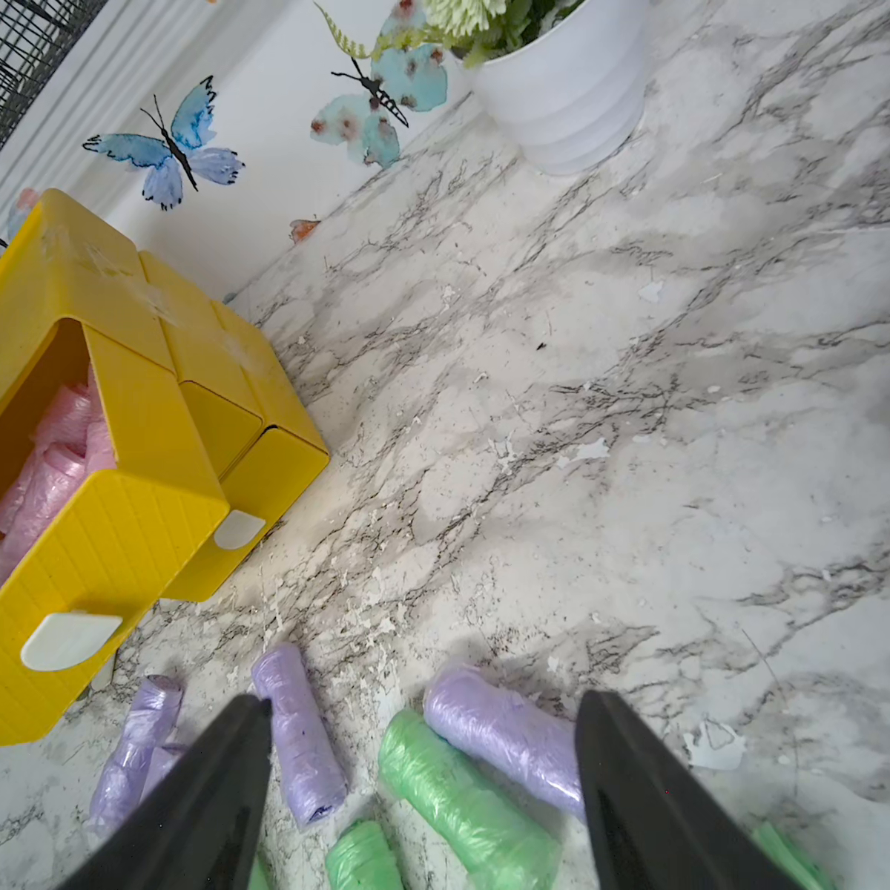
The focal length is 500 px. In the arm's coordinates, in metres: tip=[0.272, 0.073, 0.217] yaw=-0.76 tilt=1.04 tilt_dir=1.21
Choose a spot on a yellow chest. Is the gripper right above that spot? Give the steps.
Yellow chest: pixel (57, 255)
Where the gripper would land: (640, 717)
Error right in the picture ≈ -0.256 m
Error up in the picture ≈ 0.236 m
Picture right, in the arm's axes = (cos(yaw), sin(yaw)) = (cos(-0.76), sin(-0.76)) = (0.725, -0.689)
Picture up, in the arm's axes = (-sin(yaw), cos(yaw)) = (0.689, 0.725)
Move = error right × picture right + error up × picture up = -0.256 × (0.725, -0.689) + 0.236 × (0.689, 0.725) = (-0.023, 0.347) m
New position = tip + move = (0.272, 0.073) + (-0.023, 0.347) = (0.249, 0.420) m
Length of the move = √((-0.023)² + 0.347²) = 0.348 m
Lined up (within 0.02 m)? 0.348 ≥ 0.02, so no
